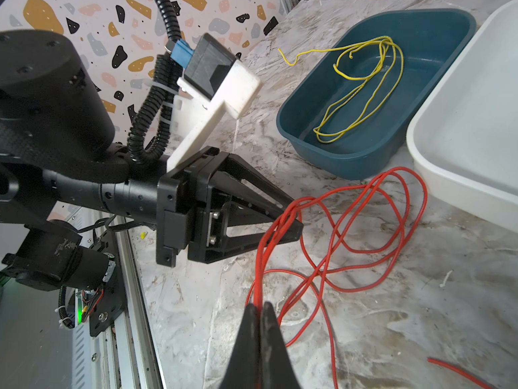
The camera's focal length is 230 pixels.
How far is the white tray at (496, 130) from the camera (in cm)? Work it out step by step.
Real size ≈ 22.3 cm
Edges: (495, 11), (495, 223)
Size in the image = 223 - 11 = 212 px
Distance from the camera = focal length × real size / size in the image = 230 × 22.3 / 212 = 24.2 cm
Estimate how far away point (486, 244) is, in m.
0.209
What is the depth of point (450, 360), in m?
0.183
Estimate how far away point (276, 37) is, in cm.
60.6
